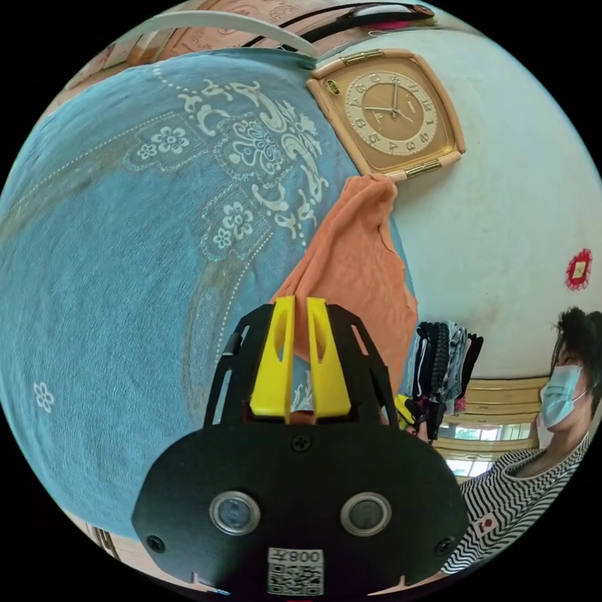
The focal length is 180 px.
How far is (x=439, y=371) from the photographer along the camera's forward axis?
104.0 cm

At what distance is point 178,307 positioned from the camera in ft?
0.585

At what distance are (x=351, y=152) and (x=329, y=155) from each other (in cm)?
18.6

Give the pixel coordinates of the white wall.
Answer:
(525,217)

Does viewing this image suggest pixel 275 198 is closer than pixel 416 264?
Yes

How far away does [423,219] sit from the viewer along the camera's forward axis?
0.823 m

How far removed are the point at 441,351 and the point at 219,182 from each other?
62.90 inches

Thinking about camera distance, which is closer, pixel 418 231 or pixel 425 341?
pixel 418 231

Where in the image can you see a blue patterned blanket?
[116,280]

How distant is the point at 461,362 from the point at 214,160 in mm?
1650

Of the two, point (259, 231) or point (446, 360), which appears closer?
point (259, 231)

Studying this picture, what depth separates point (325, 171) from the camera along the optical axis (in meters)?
0.420

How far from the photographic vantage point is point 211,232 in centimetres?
21.0

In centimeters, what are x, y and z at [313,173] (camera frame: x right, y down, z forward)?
(3.0, -31.2, 38.0)

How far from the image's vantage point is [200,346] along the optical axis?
0.638 ft

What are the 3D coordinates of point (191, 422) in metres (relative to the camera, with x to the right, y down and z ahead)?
(-0.138, 0.150, 0.169)

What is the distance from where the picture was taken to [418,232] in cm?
90.5

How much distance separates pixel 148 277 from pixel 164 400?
0.456ft

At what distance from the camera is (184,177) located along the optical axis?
0.567 feet
